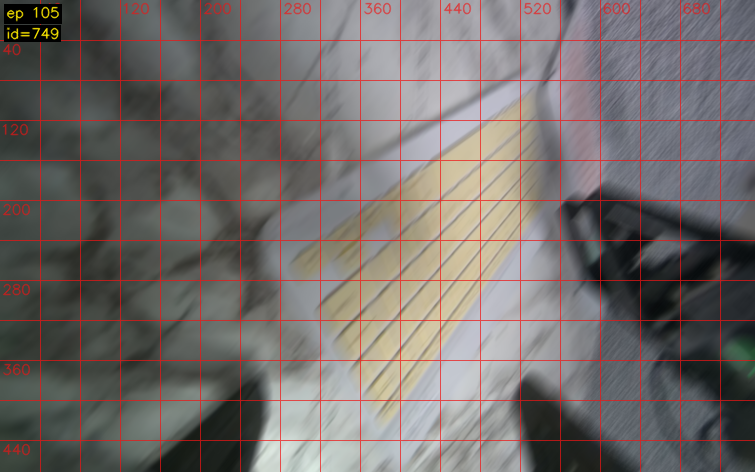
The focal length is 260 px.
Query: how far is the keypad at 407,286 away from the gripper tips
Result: approximately 2 inches
